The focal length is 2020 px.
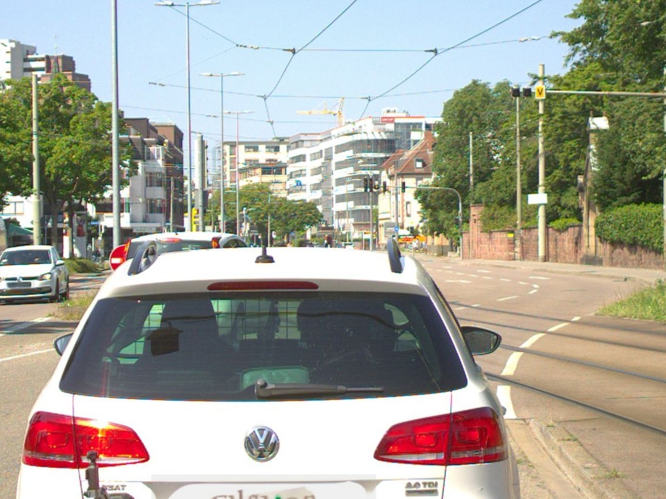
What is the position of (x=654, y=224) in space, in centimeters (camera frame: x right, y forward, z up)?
(1258, 7915, 96)

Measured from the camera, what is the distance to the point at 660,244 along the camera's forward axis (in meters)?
80.0

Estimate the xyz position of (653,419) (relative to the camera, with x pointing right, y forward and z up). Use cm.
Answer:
(253, 1598, -133)

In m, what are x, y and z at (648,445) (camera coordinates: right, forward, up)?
(2.16, 13.87, -1.34)

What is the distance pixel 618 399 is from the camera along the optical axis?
59.0 feet

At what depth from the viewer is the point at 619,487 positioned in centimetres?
1136

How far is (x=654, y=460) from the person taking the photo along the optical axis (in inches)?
507

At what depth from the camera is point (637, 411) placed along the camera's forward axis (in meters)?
16.6

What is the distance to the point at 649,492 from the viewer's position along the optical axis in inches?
437

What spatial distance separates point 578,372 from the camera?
862 inches

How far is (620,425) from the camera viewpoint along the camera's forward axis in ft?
50.9

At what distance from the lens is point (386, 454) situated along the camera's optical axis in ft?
19.7

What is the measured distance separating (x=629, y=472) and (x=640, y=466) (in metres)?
0.36
